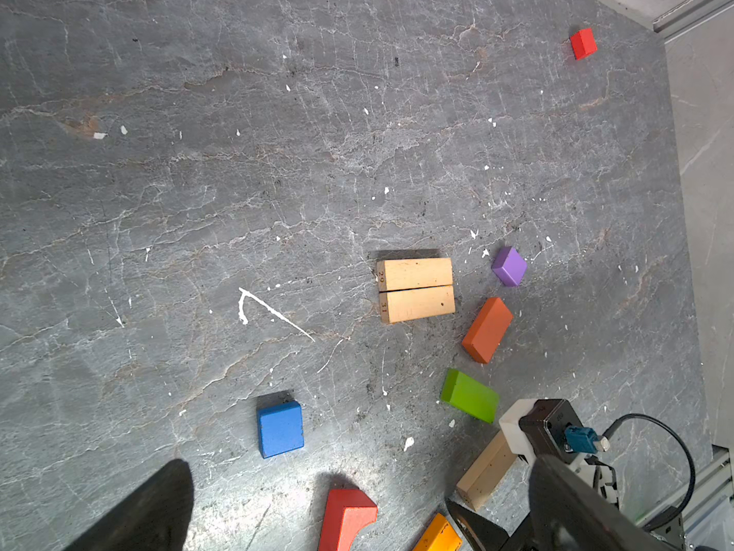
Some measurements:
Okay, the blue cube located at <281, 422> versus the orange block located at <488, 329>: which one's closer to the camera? The blue cube
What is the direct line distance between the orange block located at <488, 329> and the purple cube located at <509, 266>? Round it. 3 in
